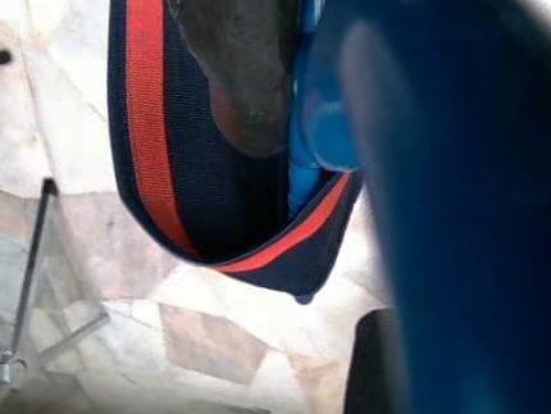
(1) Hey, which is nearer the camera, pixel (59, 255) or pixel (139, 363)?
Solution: Pixel (59, 255)
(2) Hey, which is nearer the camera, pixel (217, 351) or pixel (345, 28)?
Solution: Pixel (345, 28)
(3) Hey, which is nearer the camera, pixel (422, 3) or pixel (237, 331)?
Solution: Pixel (422, 3)
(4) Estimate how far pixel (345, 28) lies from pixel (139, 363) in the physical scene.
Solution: 146.2 centimetres
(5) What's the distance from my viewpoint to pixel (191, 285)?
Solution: 118.2 centimetres
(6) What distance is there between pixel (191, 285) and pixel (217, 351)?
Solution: 25.1 centimetres
